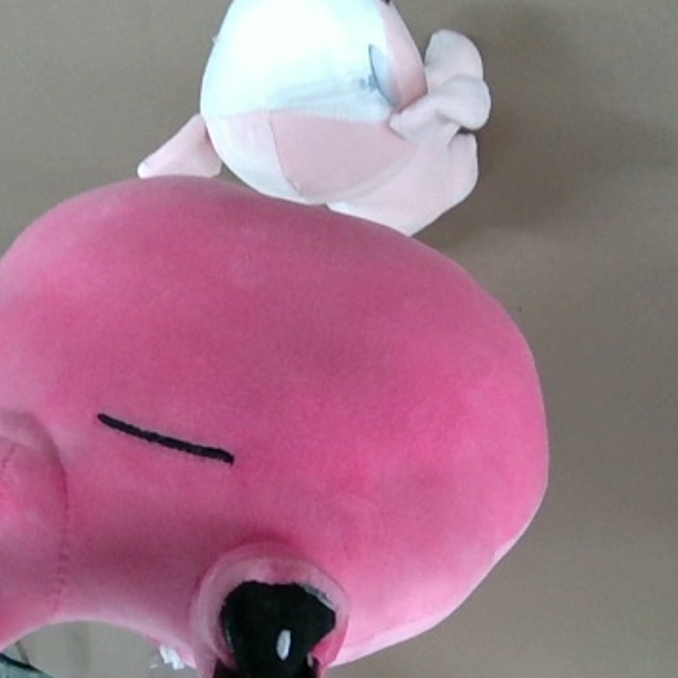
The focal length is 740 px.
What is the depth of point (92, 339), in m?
0.174
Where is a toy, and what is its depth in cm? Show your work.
Location: (325, 109)
Opposite edges: (208, 61), (486, 120)
Apparent size = √((486 - 208)² + (120 - 61)²) = 284 px
True size ≈ 12.3 cm
Depth = focal length × true size / apparent size = 740 × 12.3 / 284 = 32.0 cm
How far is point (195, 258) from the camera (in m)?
0.183
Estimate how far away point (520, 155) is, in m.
0.434
